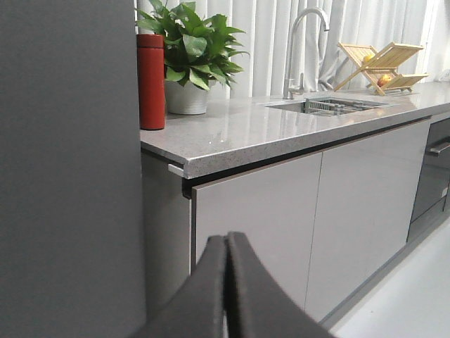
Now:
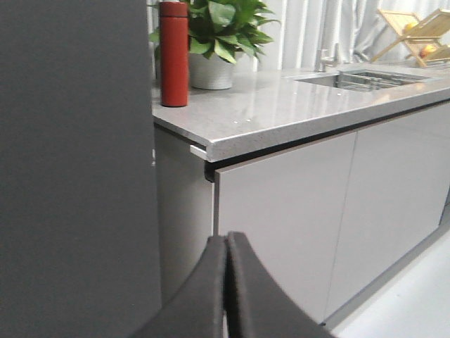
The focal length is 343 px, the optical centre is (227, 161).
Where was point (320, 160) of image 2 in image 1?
[291, 178]
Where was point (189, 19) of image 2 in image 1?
[165, 50]
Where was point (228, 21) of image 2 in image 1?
[201, 52]
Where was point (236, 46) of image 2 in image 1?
[209, 75]
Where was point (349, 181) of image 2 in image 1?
[318, 198]
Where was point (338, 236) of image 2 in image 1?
[311, 252]
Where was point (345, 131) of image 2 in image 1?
[312, 151]
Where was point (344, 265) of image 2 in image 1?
[318, 282]
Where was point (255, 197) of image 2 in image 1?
[230, 213]
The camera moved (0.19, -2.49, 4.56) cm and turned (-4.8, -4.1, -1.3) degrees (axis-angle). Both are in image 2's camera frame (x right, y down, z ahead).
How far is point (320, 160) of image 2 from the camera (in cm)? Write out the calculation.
In image 1: (291, 178)
Lens distortion: small
With the camera's turn undone = (291, 178) rotated by (4.8, 4.1, 1.3) degrees = (317, 151)
Disparity in y = 151 − 160 = -9 px, too small to triangulate
Depth ≈ 90.9 cm
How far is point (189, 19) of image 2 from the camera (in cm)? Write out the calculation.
In image 1: (165, 50)
Lens distortion: small
With the camera's turn undone = (165, 50) rotated by (4.8, 4.1, 1.3) degrees = (191, 17)
Disparity in x = 191 − 189 = 2 px, too small to triangulate
Depth ≈ 101.3 cm
